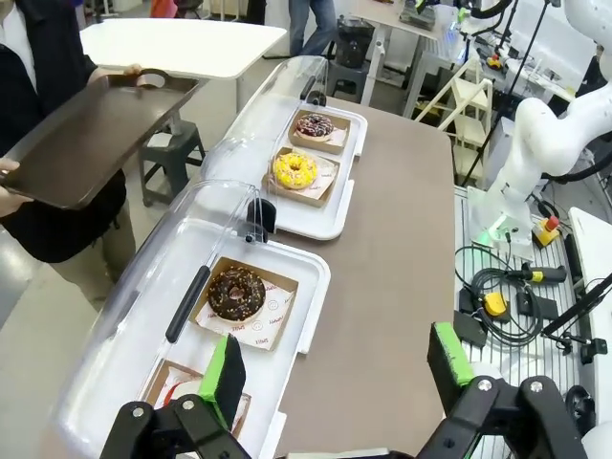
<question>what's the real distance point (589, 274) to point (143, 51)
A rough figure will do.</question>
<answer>About 179 centimetres, straight-line.</answer>
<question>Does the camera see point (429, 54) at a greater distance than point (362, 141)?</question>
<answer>Yes.</answer>
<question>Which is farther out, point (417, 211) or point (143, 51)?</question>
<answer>Point (143, 51) is the farther one.</answer>
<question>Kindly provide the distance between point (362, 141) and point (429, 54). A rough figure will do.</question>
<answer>About 135 centimetres apart.</answer>
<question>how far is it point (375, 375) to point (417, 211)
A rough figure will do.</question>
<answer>Close to 39 centimetres.</answer>
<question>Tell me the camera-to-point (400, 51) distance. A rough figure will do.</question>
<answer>Close to 284 centimetres.</answer>
